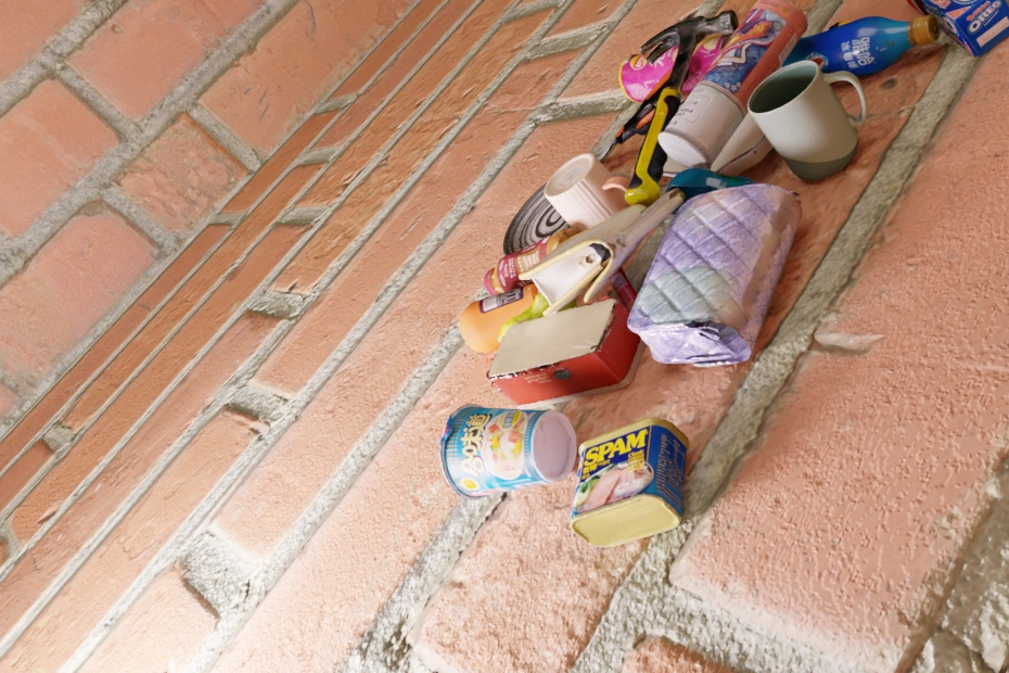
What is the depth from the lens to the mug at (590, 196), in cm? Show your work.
Edge pixels: (563, 163), (607, 220)
Actual size across the view: about 8.8 cm
Size in the image = sqrt((607 - 563)^2 + (220 - 163)^2) = 72 px
Focal length: about 1000 px
Depth = focal length * actual size / size in the image = 1000 * 8.8 / 72 = 122.2 cm
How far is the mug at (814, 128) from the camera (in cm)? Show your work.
Edge pixels: (807, 60), (808, 181)
Actual size across the view: about 12.8 cm
Size in the image = sqrt((808 - 807)^2 + (181 - 60)^2) = 121 px
Depth = focal length * actual size / size in the image = 1000 * 12.8 / 121 = 105.8 cm
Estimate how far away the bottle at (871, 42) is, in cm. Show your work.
Edge pixels: (783, 65), (940, 29)
Actual size across the view: about 18.7 cm
Size in the image = sqrt((940 - 783)^2 + (65 - 29)^2) = 161 px
Depth = focal length * actual size / size in the image = 1000 * 18.7 / 161 = 116.1 cm
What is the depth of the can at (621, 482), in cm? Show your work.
Edge pixels: (630, 423), (630, 542)
Actual size across the view: about 10.3 cm
Size in the image = 542 - 423 = 119 px
Depth = focal length * actual size / size in the image = 1000 * 10.3 / 119 = 86.6 cm
